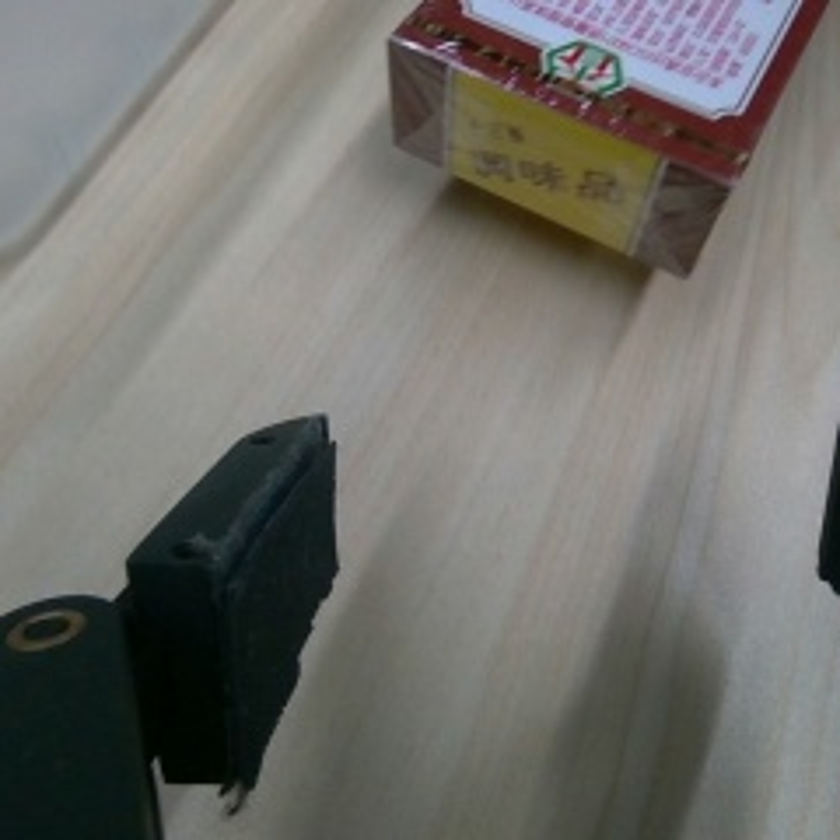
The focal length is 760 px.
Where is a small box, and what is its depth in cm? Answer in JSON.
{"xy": [589, 103], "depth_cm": 12.3}
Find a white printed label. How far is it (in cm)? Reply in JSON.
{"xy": [698, 43], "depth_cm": 12.9}
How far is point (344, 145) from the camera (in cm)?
15.7
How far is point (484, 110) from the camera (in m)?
0.129
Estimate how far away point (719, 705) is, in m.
0.120
